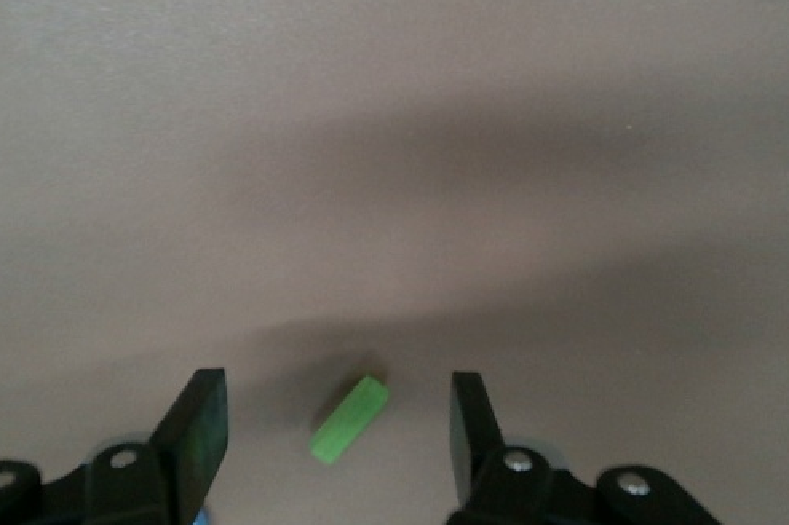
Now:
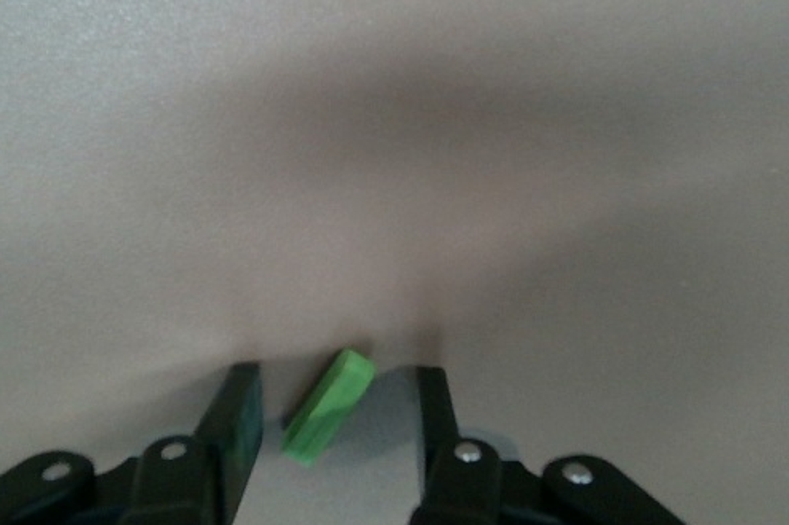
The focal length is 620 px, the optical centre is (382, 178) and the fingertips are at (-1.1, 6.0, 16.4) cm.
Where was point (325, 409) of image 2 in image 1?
[349, 413]
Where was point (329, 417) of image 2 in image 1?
[354, 421]
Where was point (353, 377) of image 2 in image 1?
[373, 387]
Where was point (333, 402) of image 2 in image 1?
[356, 408]
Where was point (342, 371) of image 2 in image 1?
[361, 381]
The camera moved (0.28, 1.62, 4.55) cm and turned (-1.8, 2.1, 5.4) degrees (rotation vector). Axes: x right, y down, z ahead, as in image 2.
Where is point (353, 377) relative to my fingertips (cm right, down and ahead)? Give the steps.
Match in image 1: (373, 387)
Lens distortion: small
With the camera's turn undone = (373, 387) rotated by (1.8, -2.1, -5.4) degrees = (369, 367)
Parallax in x = 369 - 353 = 16 px
Pixels from centre = 369 - 382 = -13 px
Depth = (focal length * move right - pixels from centre * move ahead) / parallax = (620 * 0.28 - (-13) * 4.55) / 16 = (173.6 - (-59.15)) / 16 = 232.75 / 16 = 14.5 cm
Right of the camera = (x - centre x) * depth / focal length = (353 - 382) * 14.5 / 620 = -0.7 cm
Down from the camera = (y - centre y) * depth / focal length = (377 - 178) * 14.5 / 620 = 4.7 cm
Offset = (right, down, depth) - fingertips = (-0.7, 4.7, 14.5) - (-1.1, 6.0, 16.4) = (0.4, -1.3, -1.9) cm
Is that point where the fingertips would close? maybe
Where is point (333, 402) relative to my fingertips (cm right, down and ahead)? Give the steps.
Match in image 1: (356, 408)
Lens distortion: small
With the camera's turn undone = (356, 408) rotated by (1.8, -2.1, -5.4) degrees = (354, 389)
Parallax in x = 354 - 333 = 21 px
Pixels from centre = 354 - 382 = -28 px
Depth = (focal length * move right - pixels from centre * move ahead) / parallax = (620 * 0.28 - (-28) * 4.55) / 21 = (173.6 - (-127.4)) / 21 = 301 / 21 = 14.3 cm
Right of the camera = (x - centre x) * depth / focal length = (333 - 382) * 14.3 / 620 = -1.1 cm
Down from the camera = (y - centre y) * depth / focal length = (402 - 178) * 14.3 / 620 = 5.2 cm
Offset = (right, down, depth) - fingertips = (-1.1, 5.2, 14.3) - (-1.1, 6.0, 16.4) = (0.0, -0.8, -2.1) cm
Is that point where the fingertips would close? yes
